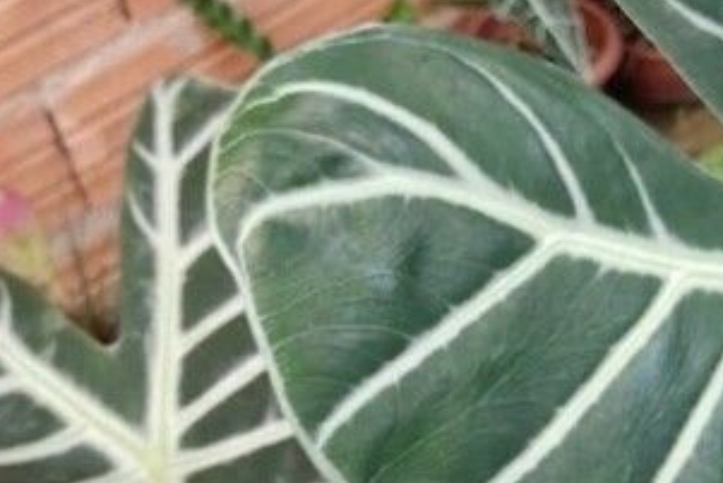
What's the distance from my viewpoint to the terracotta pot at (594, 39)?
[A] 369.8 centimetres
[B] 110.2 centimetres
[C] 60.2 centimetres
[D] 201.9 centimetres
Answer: [D]
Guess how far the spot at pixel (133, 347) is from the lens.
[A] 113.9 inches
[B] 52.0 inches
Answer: [B]
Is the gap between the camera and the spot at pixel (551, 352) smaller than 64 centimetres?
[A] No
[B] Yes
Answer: [A]
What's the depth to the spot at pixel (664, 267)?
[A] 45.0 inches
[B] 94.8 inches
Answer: [A]
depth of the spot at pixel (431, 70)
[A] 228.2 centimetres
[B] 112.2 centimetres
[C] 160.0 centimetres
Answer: [B]
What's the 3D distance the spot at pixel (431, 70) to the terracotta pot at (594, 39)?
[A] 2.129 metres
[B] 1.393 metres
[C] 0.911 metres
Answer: [C]
